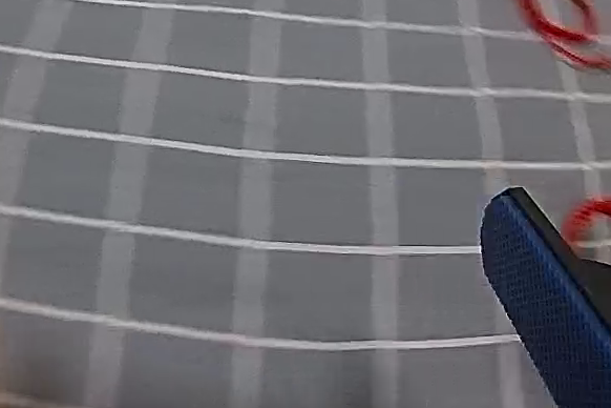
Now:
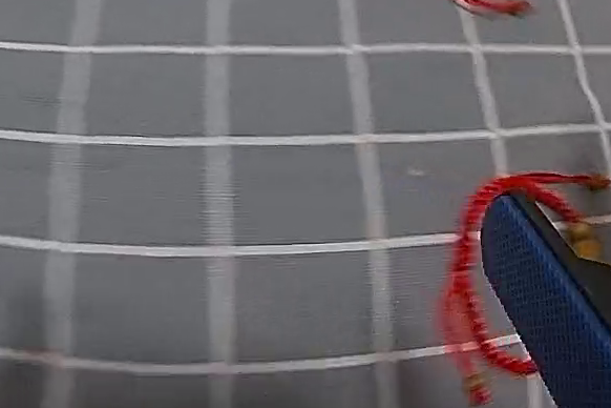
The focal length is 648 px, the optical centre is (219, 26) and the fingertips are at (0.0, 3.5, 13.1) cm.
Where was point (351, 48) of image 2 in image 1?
[480, 91]
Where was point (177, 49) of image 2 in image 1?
[346, 85]
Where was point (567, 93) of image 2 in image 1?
out of view
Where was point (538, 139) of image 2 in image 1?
out of view
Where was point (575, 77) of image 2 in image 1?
out of view
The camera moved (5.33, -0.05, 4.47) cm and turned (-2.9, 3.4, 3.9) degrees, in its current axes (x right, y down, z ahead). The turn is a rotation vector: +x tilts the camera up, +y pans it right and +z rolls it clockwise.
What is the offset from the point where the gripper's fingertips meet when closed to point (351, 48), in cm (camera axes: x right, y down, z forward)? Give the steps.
In image 1: (480, 91)
Lens distortion: too large to triangulate
Estimated depth ~ 23.5 cm
Right of the camera = (x - centre x) * depth / focal length = (351 - 219) * 23.5 / 648 = 4.8 cm
Down from the camera = (y - centre y) * depth / focal length = (48 - 26) * 23.5 / 648 = 0.8 cm
Offset = (right, down, depth) - fingertips = (4.8, 0.8, 23.5) - (0.0, 3.5, 13.1) = (4.8, -2.7, 10.4) cm
Between the fingers? no
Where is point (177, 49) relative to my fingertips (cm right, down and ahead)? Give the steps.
In image 1: (346, 85)
Lens distortion: small
With the camera's turn undone = (346, 85) rotated by (2.9, -3.4, -3.9) degrees = (309, 44)
Disparity in x = 309 - 177 = 132 px
Pixels from centre = 309 - 219 = 90 px
Depth = (focal length * move right - pixels from centre * move ahead) / disparity = (648 * 5.33 - 90 * 4.47) / 132 = (3453.84 - 402.3) / 132 = 3051.54 / 132 = 23.1 cm
Right of the camera = (x - centre x) * depth / focal length = (177 - 219) * 23.1 / 648 = -1.5 cm
Down from the camera = (y - centre y) * depth / focal length = (49 - 26) * 23.1 / 648 = 0.8 cm
Offset = (right, down, depth) - fingertips = (-1.5, 0.8, 23.1) - (0.0, 3.5, 13.1) = (-1.5, -2.7, 10.0) cm
Between the fingers? no
